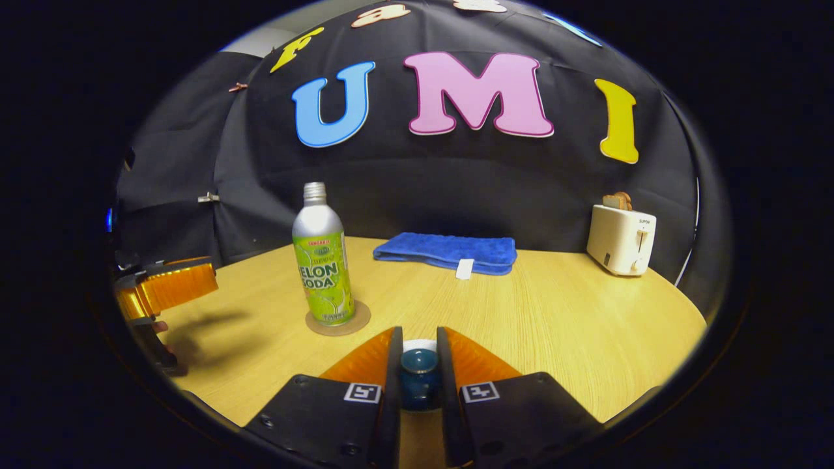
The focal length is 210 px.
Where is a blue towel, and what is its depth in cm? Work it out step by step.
Pixel: (435, 249)
Endpoints: (375, 249), (516, 257)
Size in pixels = sqrt((516 - 375)**2 + (257 - 249)**2) = 141 px
Actual size ~ 35.9 cm
Distance from the camera = focal length * actual size / size in pixels = 210 * 35.9 / 141 = 53.5 cm
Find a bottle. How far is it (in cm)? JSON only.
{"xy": [316, 225], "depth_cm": 20.7}
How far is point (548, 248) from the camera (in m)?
0.54
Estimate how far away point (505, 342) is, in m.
0.21
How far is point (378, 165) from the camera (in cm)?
58.4
